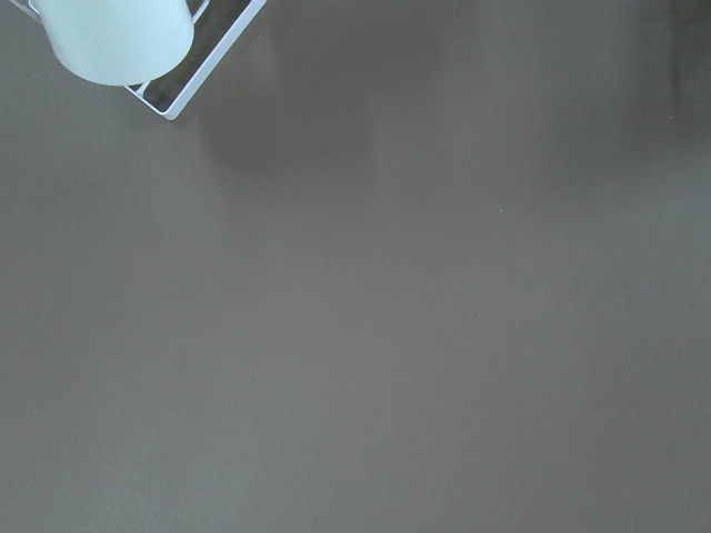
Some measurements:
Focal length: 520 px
what depth is the spot at pixel (304, 369) at
I need it in millimetres. Use a full sentence.
The spot at pixel (304, 369) has a depth from the camera of 362 millimeters.
is the spot at pixel (132, 170) closer than 690 millimeters to the camera
Yep
Tell me the distance from the viewpoint to the spot at pixel (304, 461). I need it in millimetres. Use a full sentence.
Measured from the camera, the spot at pixel (304, 461) is 362 millimeters away.
Could you estimate how far the spot at pixel (419, 348) is from the camera? I need it in millimetres. Use a full sentence.
From the viewpoint of this photo, the spot at pixel (419, 348) is 357 millimeters away.
How far is the spot at pixel (191, 54) from where the picture was taken? I need it in millimetres. Use a full sentence.
From the viewpoint of this photo, the spot at pixel (191, 54) is 362 millimeters away.
From where this photo was taken, how far away is the spot at pixel (403, 381)? I need it in millimetres. Use a full sentence.
The spot at pixel (403, 381) sits 358 millimeters from the camera.
What's the camera depth reading for the spot at pixel (582, 261)? I need it in millimetres. Use a full sentence.
Along the camera's viewing axis, the spot at pixel (582, 261) is 351 millimeters out.
